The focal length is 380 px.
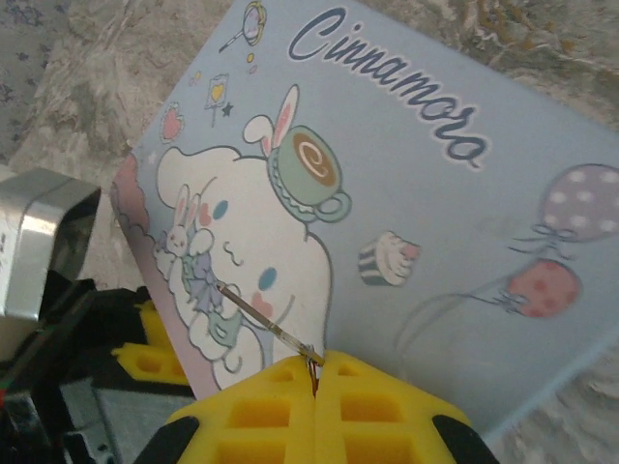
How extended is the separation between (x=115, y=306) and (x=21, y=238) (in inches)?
2.27

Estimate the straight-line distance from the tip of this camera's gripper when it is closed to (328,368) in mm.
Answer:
13

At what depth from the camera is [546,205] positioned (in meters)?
0.077

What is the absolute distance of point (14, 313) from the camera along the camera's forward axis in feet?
0.404

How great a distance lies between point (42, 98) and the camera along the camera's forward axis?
18.91 inches

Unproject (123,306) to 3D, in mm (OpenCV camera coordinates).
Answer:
(-83, 33, 166)

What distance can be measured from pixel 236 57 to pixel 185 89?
0.031 metres

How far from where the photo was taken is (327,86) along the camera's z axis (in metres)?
0.116

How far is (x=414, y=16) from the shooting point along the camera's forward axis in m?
0.198

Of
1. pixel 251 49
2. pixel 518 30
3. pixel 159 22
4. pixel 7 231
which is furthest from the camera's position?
pixel 159 22

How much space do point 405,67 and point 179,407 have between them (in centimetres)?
12.7

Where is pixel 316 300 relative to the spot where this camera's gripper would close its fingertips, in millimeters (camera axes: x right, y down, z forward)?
(1, -17, 10)

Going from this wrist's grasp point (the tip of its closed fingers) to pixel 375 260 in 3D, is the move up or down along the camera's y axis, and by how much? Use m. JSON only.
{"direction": "up", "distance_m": 0.028}

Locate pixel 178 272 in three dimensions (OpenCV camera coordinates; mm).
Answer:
(-49, 15, 138)

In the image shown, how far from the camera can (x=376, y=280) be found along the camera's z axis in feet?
0.310

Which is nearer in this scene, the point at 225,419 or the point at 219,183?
the point at 225,419

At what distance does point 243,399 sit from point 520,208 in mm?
69

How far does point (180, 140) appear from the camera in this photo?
157 millimetres

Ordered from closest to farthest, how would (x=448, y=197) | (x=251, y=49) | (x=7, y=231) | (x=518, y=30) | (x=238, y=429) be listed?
(x=238, y=429), (x=448, y=197), (x=7, y=231), (x=251, y=49), (x=518, y=30)

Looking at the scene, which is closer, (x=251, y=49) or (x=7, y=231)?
(x=7, y=231)

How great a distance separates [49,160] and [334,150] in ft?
1.432

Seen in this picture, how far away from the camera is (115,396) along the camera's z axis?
123 mm

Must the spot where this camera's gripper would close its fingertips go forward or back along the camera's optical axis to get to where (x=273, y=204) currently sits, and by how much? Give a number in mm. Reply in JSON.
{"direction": "forward", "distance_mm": 27}

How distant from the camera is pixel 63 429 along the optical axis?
0.128 meters

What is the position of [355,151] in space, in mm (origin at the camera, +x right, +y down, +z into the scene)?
(13, -23, 106)

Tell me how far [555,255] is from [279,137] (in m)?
0.085

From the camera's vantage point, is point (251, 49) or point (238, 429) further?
point (251, 49)
